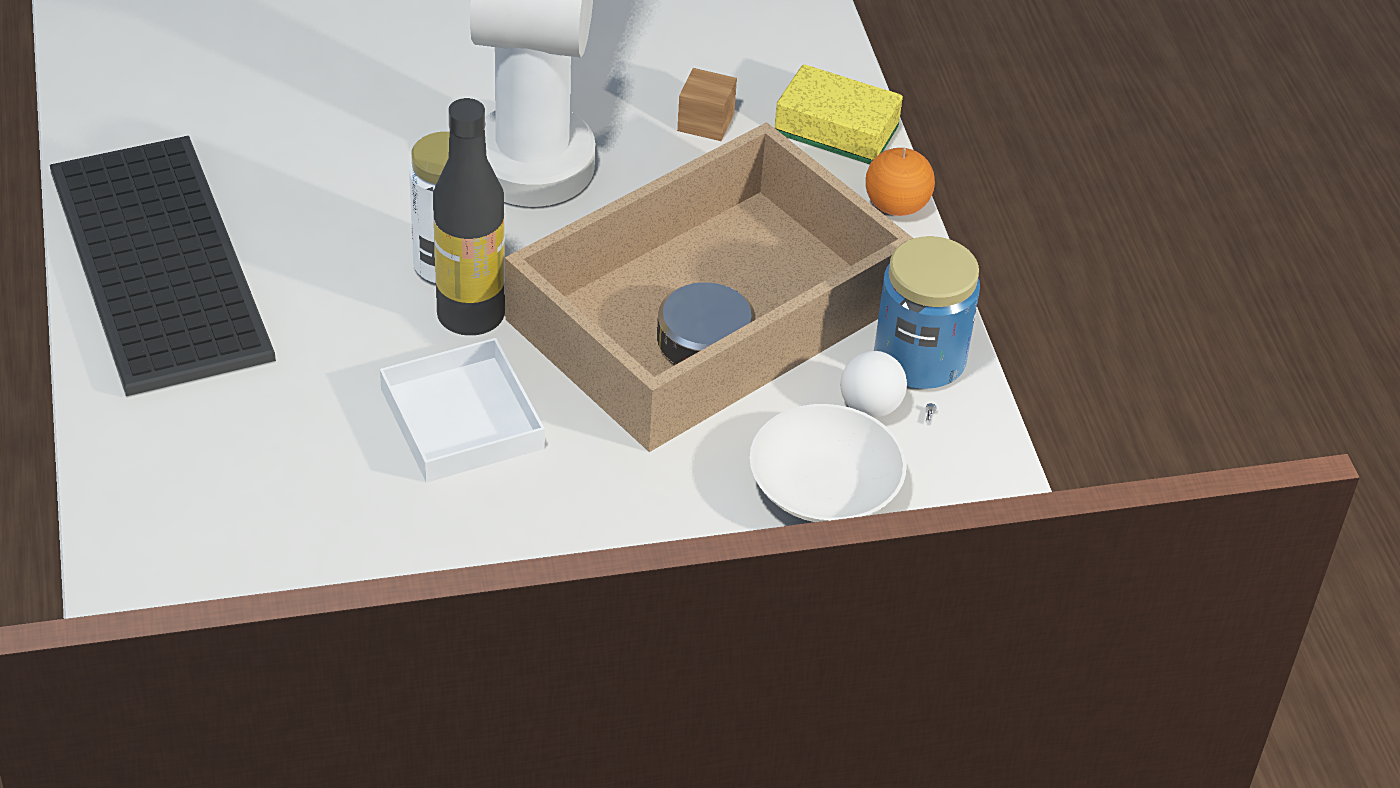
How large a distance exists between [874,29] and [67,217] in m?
1.913

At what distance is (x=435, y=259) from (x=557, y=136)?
0.669 ft

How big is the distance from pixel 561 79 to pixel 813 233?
27.0 cm

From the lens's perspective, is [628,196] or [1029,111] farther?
[1029,111]

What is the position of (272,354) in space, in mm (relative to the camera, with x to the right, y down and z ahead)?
(-367, -34, 2188)

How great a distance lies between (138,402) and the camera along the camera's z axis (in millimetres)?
2155

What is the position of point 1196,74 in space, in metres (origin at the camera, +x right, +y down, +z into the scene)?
(0.764, -0.492, 3.924)

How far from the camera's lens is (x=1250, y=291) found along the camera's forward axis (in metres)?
3.591

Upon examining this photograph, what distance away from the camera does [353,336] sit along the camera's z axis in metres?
2.222

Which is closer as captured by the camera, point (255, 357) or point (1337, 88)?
point (255, 357)

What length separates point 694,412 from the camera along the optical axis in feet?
7.071

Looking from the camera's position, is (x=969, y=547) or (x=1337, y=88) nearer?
(x=969, y=547)

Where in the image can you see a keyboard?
(160,265)

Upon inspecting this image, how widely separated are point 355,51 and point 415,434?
0.519 metres

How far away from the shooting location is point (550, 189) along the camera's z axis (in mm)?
2333

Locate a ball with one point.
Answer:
[873,383]

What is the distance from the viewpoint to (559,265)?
2232 mm

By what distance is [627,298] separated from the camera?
2.268 meters

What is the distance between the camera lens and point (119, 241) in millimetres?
2266
